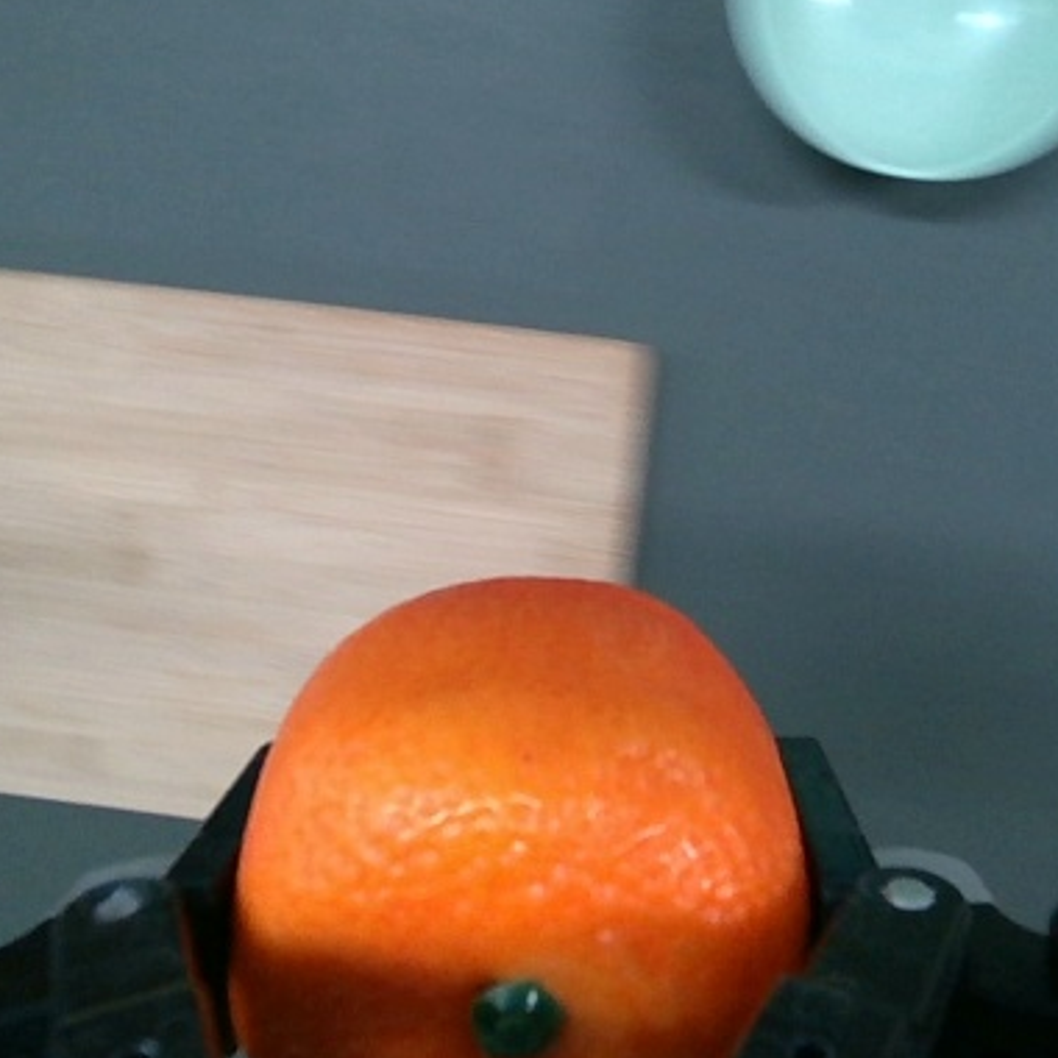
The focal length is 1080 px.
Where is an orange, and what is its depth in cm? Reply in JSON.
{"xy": [522, 864], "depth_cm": 10.8}
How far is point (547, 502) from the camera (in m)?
0.453
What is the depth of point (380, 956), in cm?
10.7
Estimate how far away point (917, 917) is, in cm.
10.8
